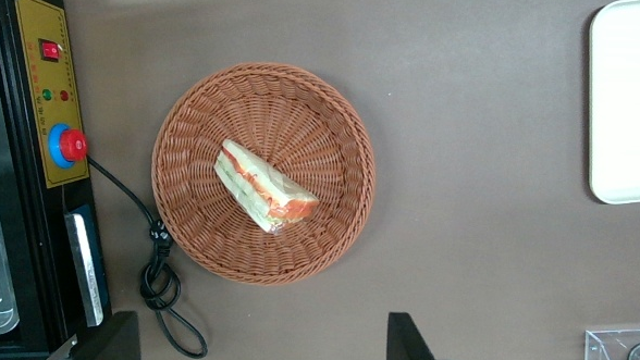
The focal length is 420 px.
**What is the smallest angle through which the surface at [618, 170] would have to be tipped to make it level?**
1 degree

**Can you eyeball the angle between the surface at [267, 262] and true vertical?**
37 degrees

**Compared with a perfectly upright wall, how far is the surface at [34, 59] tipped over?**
2 degrees

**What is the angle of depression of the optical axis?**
81 degrees

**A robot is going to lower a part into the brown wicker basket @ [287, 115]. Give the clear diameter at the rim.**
27.2 centimeters

